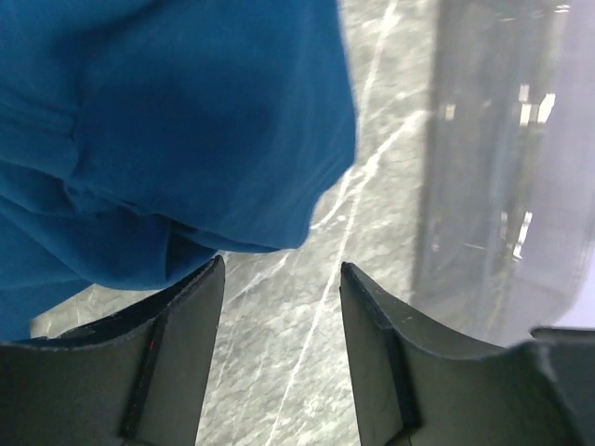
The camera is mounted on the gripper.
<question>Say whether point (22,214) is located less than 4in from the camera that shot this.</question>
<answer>Nope</answer>
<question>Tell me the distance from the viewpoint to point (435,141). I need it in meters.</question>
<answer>0.366m, roughly.</answer>
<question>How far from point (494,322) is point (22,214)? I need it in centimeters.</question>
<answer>Estimated: 62.7cm.</answer>
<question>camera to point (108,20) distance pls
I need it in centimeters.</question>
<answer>That's 9.0cm.</answer>
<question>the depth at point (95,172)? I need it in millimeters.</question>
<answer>It's about 114mm away.</answer>
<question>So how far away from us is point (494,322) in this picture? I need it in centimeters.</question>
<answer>I'd say 57.5cm.</answer>
